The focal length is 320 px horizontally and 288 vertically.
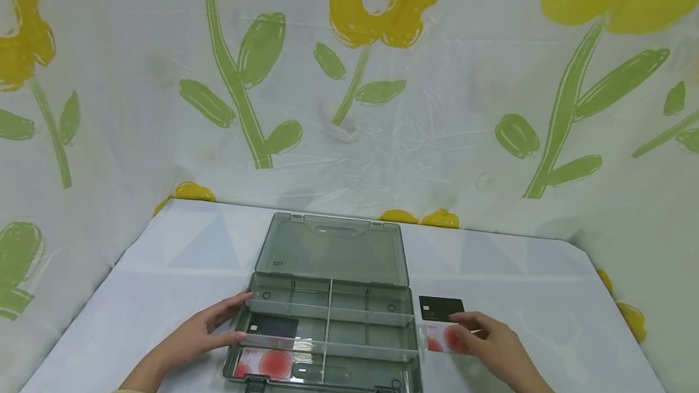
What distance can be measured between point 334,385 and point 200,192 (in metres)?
0.560

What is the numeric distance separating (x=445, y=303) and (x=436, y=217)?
23.8cm

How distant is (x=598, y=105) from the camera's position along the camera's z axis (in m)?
0.585

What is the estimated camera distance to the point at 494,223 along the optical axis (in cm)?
78.5

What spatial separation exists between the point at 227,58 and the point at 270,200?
360mm

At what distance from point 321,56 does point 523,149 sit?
43.1 cm

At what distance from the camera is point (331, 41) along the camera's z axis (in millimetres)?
545

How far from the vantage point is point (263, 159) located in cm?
69.9

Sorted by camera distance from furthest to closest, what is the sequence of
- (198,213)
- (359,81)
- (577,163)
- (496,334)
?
1. (198,213)
2. (577,163)
3. (359,81)
4. (496,334)

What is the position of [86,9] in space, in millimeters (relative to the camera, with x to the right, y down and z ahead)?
(-373, -296, 439)

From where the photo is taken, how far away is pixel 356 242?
28.26 inches

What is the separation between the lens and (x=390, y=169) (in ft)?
2.293

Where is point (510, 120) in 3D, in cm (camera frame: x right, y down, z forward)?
(29.4, -15.6, 61.7)

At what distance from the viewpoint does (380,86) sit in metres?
0.588

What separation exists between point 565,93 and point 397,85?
0.933 feet

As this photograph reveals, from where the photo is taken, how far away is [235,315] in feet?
1.733

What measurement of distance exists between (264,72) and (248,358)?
54.6 cm

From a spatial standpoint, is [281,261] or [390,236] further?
[390,236]

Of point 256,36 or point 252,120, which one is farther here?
point 252,120

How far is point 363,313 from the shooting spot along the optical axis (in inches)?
23.19

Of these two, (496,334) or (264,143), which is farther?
(264,143)

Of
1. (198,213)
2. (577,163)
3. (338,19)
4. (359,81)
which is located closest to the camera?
(338,19)

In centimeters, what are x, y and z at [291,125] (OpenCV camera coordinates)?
(-11.8, -15.9, 64.7)
